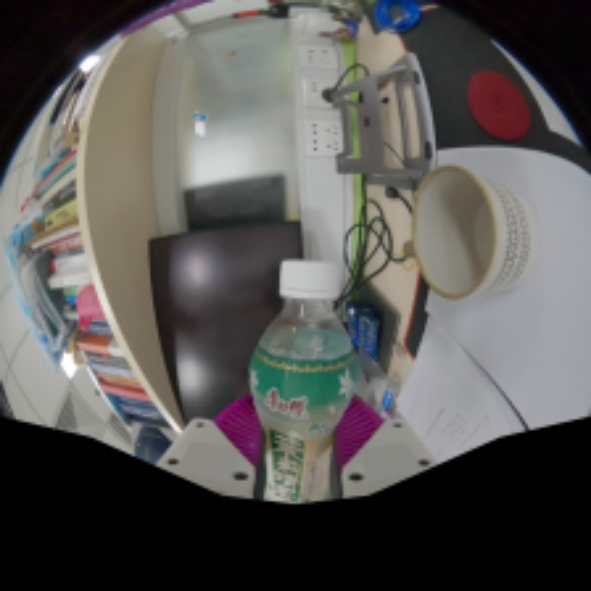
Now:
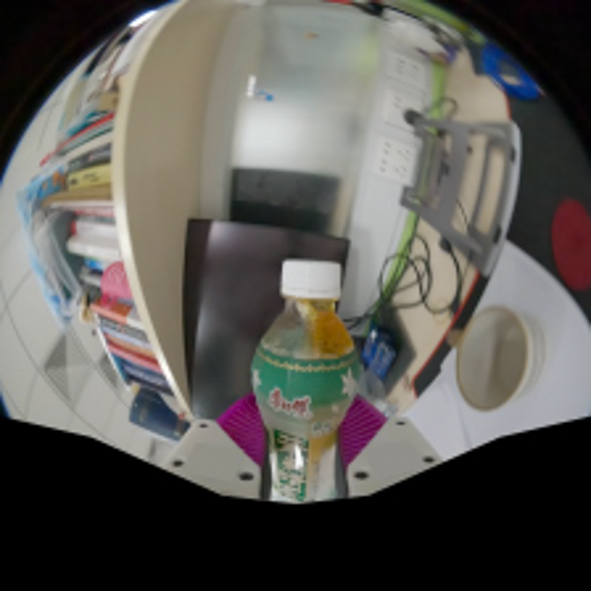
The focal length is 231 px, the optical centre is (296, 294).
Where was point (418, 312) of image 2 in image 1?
[389, 271]
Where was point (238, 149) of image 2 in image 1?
[186, 170]
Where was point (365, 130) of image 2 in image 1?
[291, 121]
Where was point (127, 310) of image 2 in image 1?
[108, 340]
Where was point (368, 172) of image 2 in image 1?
[302, 156]
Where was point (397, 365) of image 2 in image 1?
[384, 334]
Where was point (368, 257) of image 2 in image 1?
[326, 237]
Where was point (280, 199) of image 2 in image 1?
[230, 204]
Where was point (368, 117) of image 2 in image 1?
[291, 109]
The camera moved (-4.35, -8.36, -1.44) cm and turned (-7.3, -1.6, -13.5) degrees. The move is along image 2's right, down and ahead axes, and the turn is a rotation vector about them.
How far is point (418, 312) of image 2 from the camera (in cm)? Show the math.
Same point in image 1: (389, 271)
Lens distortion: too large to triangulate
Depth by eye ~ 40.6 cm
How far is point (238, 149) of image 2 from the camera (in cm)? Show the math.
Same point in image 1: (186, 170)
Lens distortion: too large to triangulate
Depth by eye ~ 38.8 cm
